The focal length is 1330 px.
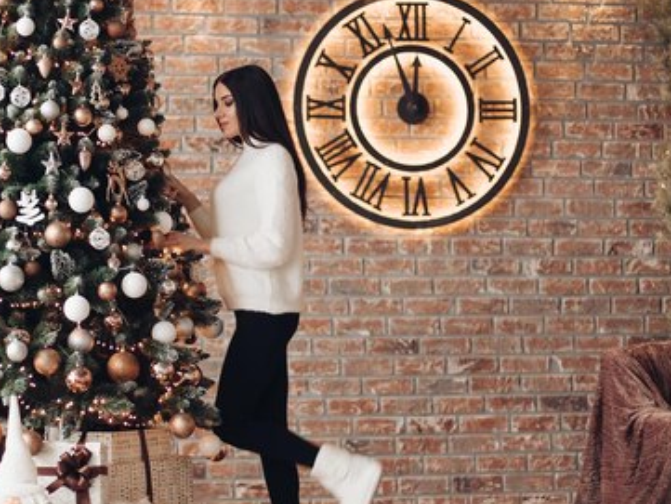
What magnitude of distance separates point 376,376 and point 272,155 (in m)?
2.53

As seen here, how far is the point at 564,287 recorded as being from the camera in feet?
21.3

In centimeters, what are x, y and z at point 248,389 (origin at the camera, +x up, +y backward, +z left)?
(-40, -384, 25)

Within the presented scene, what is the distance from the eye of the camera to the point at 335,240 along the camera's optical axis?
6.24 metres

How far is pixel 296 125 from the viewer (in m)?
6.24

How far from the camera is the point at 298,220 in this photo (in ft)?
12.9

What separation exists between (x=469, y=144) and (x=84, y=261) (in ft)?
9.64

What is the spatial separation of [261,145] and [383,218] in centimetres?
240

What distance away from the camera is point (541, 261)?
6461 millimetres

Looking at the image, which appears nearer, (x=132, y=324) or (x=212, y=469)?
(x=132, y=324)

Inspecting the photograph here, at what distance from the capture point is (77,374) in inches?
145

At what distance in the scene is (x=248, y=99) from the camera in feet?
12.8

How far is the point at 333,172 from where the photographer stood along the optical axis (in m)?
6.25

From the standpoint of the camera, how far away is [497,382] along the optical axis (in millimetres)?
6382

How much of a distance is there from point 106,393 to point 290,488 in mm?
611

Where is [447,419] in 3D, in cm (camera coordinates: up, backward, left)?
(-79, -631, -52)

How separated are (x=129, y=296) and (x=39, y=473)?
24.4 inches

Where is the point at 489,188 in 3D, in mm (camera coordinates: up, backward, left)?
(301, -6382, -732)

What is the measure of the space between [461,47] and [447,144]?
47cm

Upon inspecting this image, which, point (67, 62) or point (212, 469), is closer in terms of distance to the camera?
point (67, 62)

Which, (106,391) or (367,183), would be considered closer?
(106,391)
